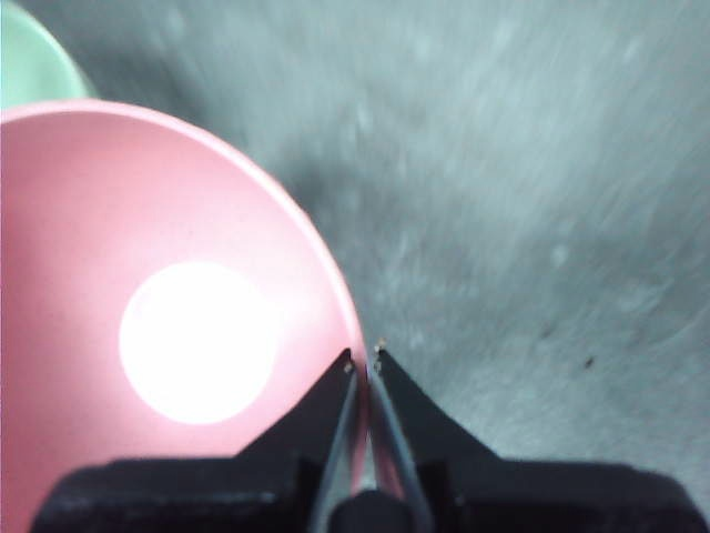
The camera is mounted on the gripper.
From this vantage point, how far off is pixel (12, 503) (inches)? 5.7 inches
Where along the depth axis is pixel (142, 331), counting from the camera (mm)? 185 millimetres
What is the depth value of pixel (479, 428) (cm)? 24.3 centimetres
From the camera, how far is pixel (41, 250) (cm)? 16.1 centimetres
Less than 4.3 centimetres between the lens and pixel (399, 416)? nope
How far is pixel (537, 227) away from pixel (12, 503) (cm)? 23.8 centimetres
